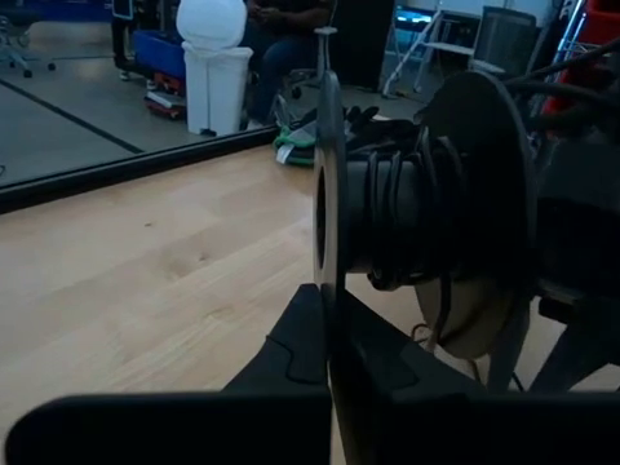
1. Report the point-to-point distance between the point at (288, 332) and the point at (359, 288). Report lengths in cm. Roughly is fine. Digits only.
27
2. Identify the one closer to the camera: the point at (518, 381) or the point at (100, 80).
point at (518, 381)
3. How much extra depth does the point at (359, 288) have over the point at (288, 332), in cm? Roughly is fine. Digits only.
26
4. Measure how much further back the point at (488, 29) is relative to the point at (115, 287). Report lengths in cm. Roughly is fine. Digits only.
283
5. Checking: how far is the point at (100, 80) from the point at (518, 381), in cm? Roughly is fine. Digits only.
445
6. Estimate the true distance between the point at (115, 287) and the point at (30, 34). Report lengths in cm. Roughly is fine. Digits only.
471
